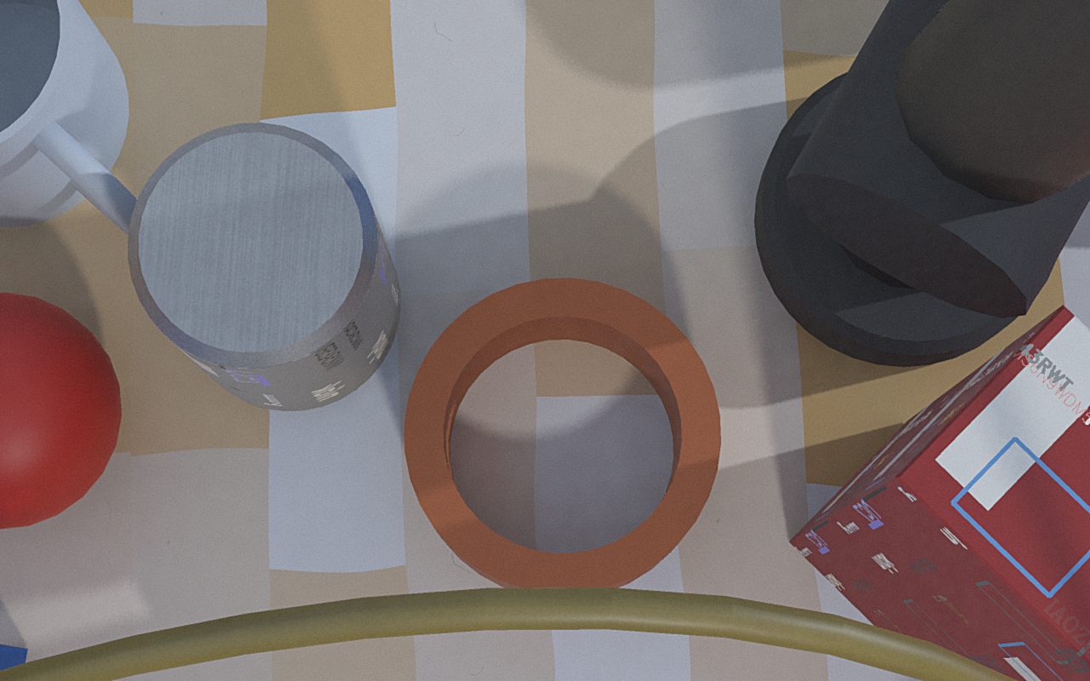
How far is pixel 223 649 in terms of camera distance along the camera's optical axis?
36.5 centimetres

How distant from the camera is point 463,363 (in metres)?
0.698

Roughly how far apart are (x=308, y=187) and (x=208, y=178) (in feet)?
0.098

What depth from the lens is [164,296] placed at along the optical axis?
63.9 cm

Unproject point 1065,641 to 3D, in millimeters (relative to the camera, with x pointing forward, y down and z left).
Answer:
(503, 69, -120)

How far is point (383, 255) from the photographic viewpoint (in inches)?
26.33

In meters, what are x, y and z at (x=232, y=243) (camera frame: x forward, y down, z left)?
(0.641, -0.029, 0.092)

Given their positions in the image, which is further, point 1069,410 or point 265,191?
point 265,191

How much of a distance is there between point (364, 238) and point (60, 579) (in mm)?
182

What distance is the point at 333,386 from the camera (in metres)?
0.711

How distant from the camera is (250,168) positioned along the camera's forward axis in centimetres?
64.5

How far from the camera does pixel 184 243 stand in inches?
25.24

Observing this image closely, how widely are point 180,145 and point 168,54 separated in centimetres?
3.3

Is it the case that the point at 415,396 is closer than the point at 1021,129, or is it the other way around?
the point at 1021,129

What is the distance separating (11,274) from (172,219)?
133mm

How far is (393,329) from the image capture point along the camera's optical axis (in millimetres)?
733

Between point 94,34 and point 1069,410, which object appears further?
point 94,34
